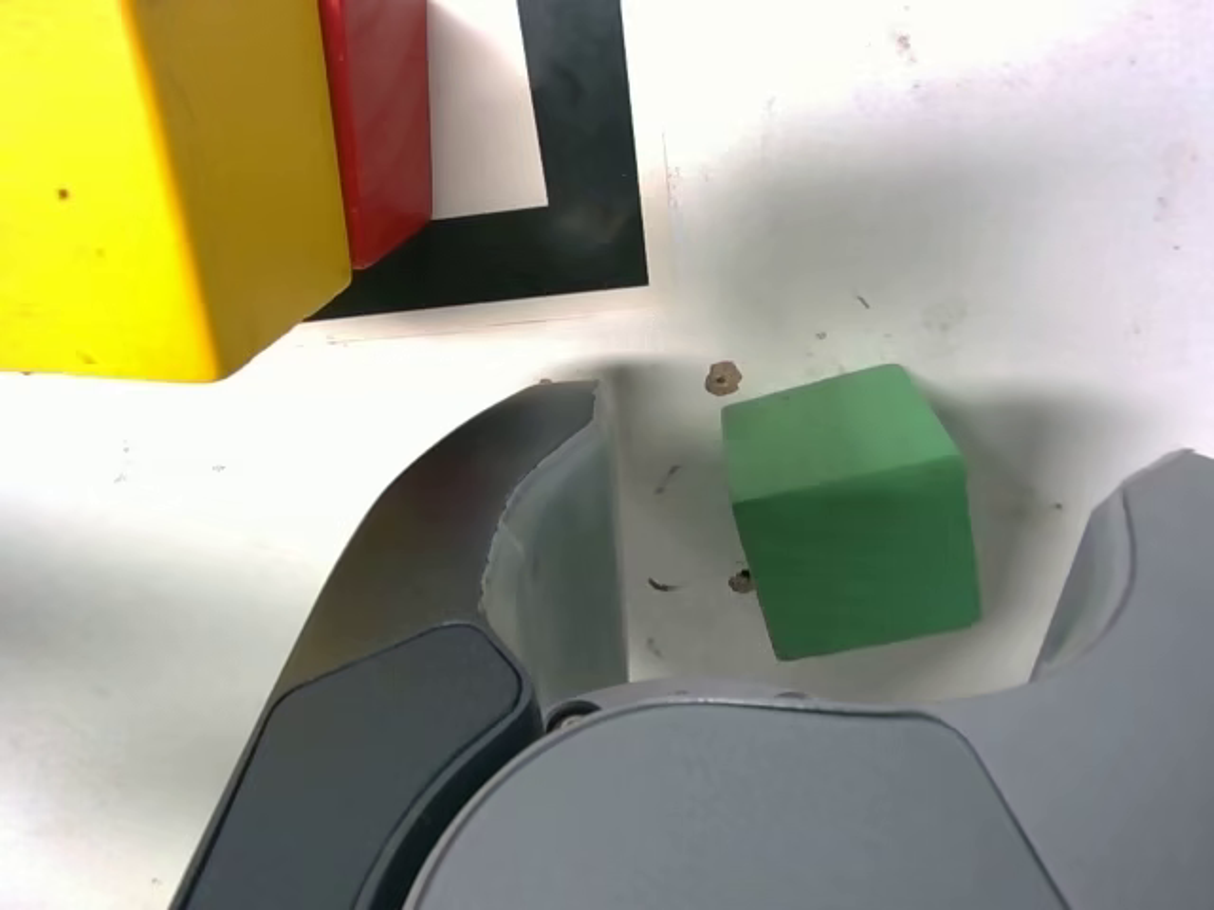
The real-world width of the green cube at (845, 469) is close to 3.9 centimetres.
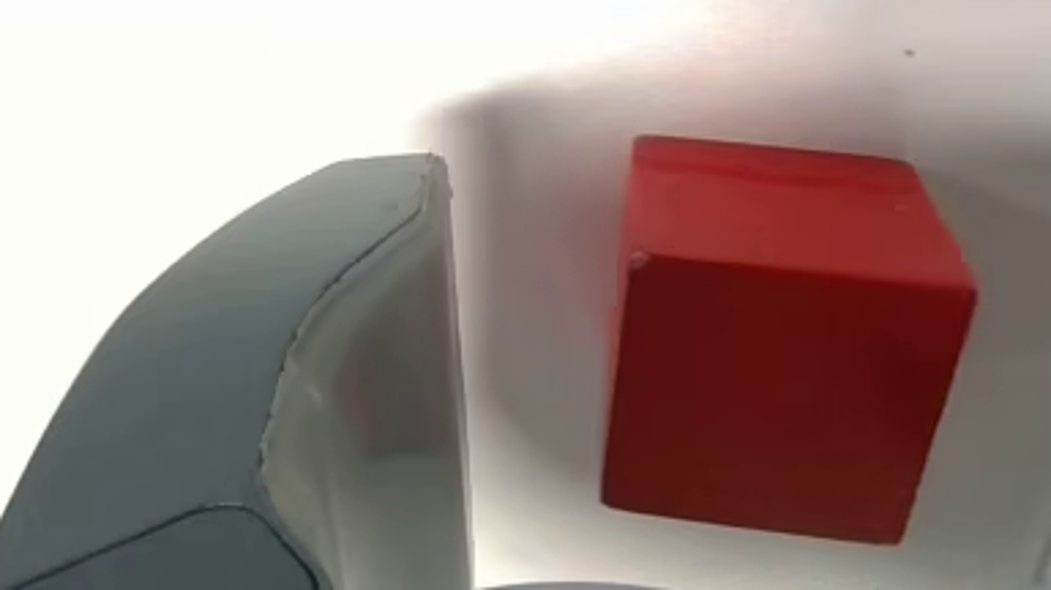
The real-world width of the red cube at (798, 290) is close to 3.9 centimetres.
